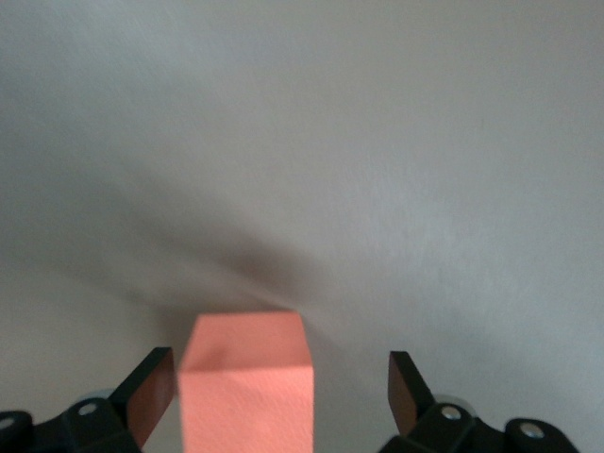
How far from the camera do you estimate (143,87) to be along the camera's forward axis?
189 millimetres

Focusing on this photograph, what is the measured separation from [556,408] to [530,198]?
0.153m

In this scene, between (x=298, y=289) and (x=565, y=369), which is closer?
(x=298, y=289)

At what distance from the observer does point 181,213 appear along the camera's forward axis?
20.3 centimetres

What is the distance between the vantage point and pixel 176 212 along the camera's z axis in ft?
0.666

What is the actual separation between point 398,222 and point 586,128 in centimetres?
12.8

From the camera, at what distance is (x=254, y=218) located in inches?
8.20

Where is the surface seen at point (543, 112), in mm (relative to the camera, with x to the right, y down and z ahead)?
(141, -70, 215)

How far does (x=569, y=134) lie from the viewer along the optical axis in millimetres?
219

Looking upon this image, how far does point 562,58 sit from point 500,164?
0.069 metres

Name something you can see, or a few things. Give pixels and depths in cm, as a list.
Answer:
- orange block (247, 378): 15.9 cm

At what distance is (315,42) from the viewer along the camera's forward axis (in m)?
0.194

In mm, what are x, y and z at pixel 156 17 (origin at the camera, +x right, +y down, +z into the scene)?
(-76, -108, 184)

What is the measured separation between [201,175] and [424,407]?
6.07 inches

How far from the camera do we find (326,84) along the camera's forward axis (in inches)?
7.83

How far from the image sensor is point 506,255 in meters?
0.229

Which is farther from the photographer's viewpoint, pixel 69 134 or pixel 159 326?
pixel 159 326

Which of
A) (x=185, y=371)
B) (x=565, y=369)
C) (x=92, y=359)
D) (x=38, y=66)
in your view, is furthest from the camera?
(x=565, y=369)
